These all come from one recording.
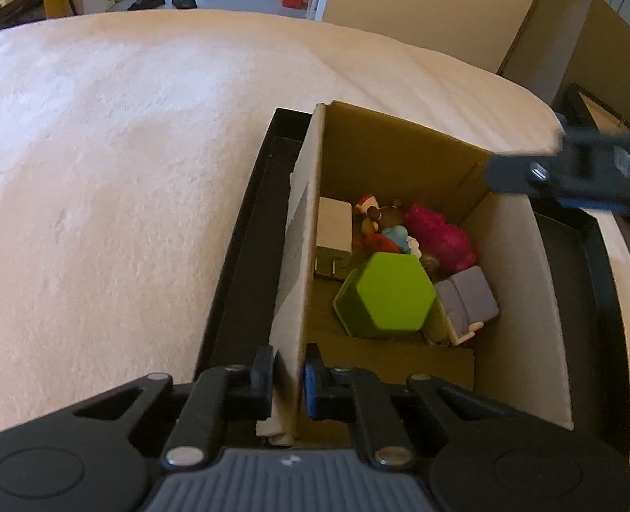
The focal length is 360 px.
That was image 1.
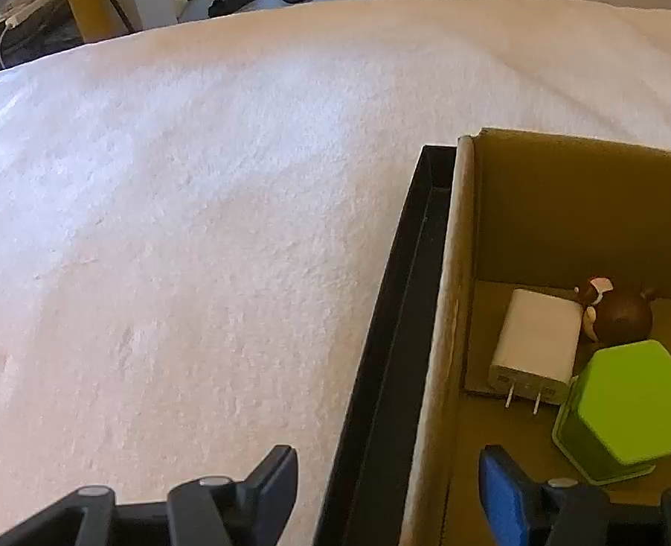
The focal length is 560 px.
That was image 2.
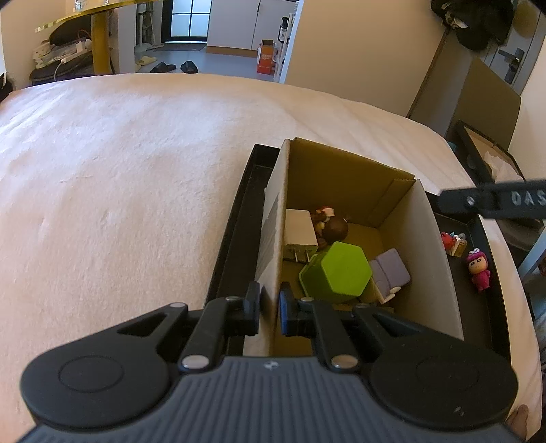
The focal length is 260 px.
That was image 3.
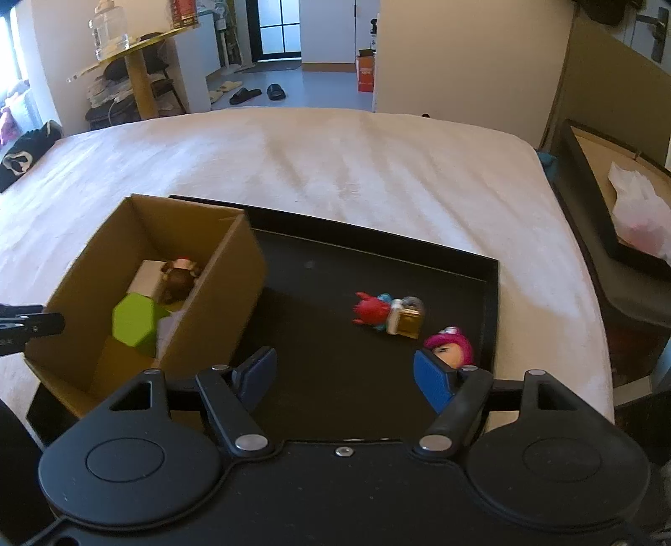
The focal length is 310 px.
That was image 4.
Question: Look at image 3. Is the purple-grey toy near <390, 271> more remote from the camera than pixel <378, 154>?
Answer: Nope

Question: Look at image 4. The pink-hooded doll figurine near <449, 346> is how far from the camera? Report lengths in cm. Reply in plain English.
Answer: About 24 centimeters from the camera.

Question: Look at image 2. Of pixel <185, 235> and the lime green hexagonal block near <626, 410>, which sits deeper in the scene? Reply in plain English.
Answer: Probably pixel <185, 235>.

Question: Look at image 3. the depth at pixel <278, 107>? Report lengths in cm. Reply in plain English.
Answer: Roughly 52 centimeters from the viewpoint.

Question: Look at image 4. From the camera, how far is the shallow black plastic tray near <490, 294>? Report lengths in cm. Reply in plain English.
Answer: Its depth is about 29 centimeters.

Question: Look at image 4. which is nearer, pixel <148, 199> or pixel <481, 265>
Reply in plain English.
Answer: Pixel <148, 199> is closest.

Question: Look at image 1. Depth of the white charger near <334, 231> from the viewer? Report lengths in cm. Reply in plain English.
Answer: It's roughly 25 centimeters from the lens.

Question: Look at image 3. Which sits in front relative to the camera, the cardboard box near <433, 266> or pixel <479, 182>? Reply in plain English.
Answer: The cardboard box near <433, 266> is the nearer one.

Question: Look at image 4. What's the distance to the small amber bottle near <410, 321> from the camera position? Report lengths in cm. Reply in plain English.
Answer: It's roughly 27 centimeters from the lens.

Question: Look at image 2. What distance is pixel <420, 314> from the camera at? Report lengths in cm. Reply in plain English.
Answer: That's 30 centimeters.

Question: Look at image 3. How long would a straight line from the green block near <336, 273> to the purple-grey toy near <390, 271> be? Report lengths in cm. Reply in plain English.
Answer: 7 centimeters or so.

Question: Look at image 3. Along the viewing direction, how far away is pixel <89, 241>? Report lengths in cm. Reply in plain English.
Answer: Maybe 24 centimeters.

